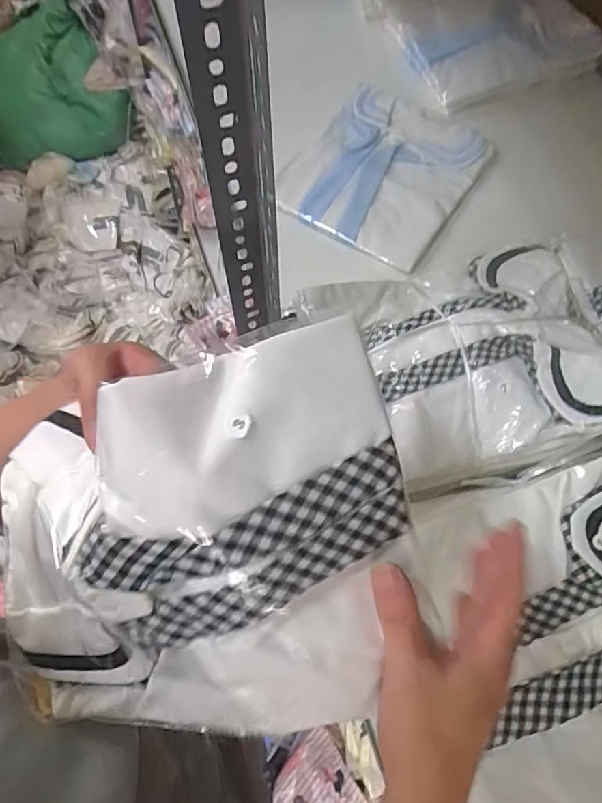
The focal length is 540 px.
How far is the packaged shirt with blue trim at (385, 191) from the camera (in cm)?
73.4
